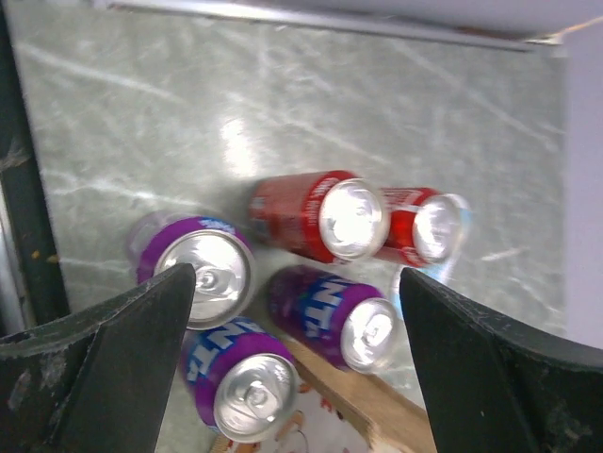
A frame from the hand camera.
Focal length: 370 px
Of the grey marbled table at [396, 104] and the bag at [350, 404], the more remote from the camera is the grey marbled table.
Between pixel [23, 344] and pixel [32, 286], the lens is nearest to pixel [23, 344].
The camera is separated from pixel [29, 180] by 10 inches.
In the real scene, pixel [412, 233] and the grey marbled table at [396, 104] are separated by 8 inches, point to point.
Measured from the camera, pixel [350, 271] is 15 inches away.
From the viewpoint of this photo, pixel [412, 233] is 11 inches away.
